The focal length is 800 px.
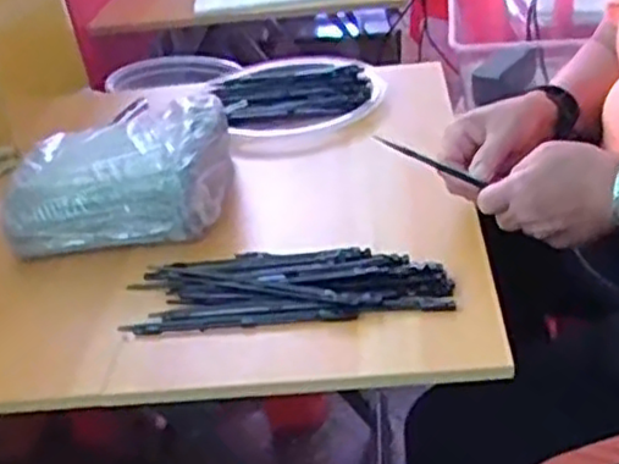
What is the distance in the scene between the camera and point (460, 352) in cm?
58.3

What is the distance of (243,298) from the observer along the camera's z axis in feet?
2.14

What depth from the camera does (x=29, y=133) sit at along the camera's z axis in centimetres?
112.4

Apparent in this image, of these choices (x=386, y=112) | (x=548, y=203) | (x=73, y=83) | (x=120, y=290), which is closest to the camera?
(x=548, y=203)

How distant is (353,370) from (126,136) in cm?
34.2

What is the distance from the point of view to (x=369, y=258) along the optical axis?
655 mm

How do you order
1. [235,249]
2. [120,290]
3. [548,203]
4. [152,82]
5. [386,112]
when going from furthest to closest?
[152,82] > [386,112] > [235,249] > [120,290] > [548,203]

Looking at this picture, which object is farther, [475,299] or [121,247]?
[121,247]

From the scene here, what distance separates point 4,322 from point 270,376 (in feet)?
0.80

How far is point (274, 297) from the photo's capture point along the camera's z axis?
2.112 feet

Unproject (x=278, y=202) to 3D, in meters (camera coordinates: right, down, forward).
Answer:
(-0.031, -0.031, 0.825)

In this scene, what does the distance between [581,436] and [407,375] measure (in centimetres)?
28.1

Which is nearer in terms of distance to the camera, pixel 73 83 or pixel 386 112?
pixel 386 112

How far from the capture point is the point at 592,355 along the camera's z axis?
0.73 meters

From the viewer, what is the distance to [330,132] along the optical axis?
0.94 meters

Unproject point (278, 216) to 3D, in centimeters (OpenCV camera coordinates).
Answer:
(-3.0, -1.5, 80.9)

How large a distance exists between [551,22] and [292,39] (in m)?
0.57

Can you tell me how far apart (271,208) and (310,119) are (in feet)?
0.52

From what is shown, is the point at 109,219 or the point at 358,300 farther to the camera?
the point at 109,219

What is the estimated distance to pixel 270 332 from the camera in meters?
0.62

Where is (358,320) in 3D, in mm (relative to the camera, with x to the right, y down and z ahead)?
(38, 69, 627)

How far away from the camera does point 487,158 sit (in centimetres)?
68.1

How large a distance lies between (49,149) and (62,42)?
2.124 feet
